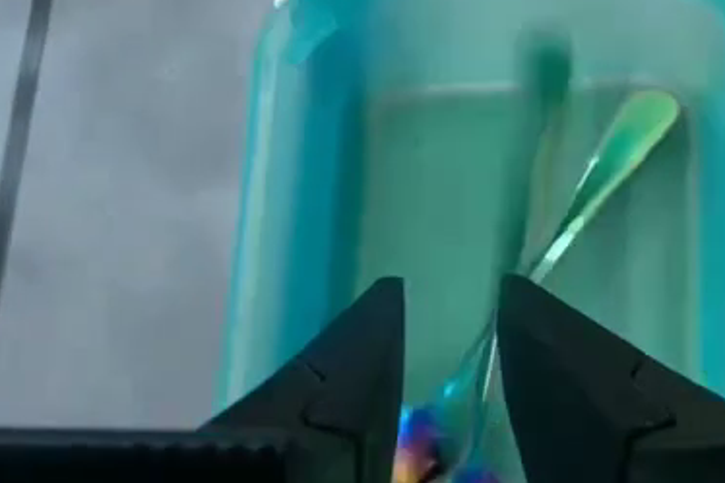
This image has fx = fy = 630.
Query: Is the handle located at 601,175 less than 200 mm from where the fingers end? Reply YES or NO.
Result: YES
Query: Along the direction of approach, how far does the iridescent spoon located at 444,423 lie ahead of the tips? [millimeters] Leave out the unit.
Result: 62
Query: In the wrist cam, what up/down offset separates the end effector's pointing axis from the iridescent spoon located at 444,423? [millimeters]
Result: down by 77
